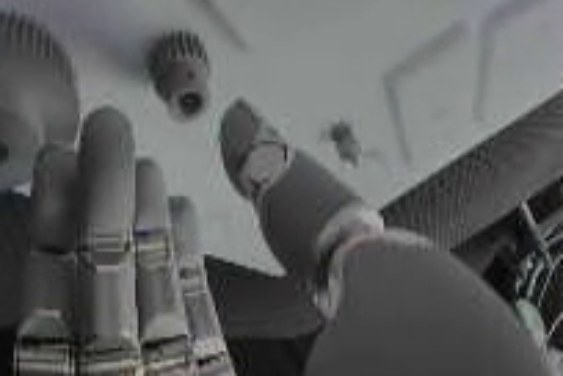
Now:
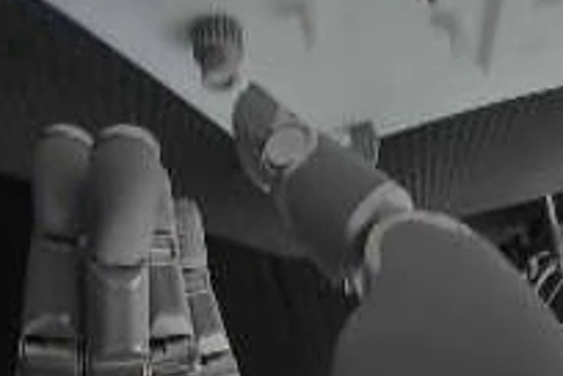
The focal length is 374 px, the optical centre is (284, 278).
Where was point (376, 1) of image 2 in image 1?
[322, 162]
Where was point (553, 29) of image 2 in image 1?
[453, 121]
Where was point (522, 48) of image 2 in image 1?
[435, 141]
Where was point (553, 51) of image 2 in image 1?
[460, 131]
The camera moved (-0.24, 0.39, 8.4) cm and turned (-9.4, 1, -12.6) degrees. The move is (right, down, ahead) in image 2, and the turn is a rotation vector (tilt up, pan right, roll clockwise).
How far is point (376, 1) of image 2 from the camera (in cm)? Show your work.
Same point in image 1: (322, 162)
Lens distortion: too large to triangulate
Estimated depth ~ 14.2 cm
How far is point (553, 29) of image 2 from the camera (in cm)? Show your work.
Same point in image 1: (453, 121)
Lens distortion: too large to triangulate
Estimated depth ~ 15.3 cm
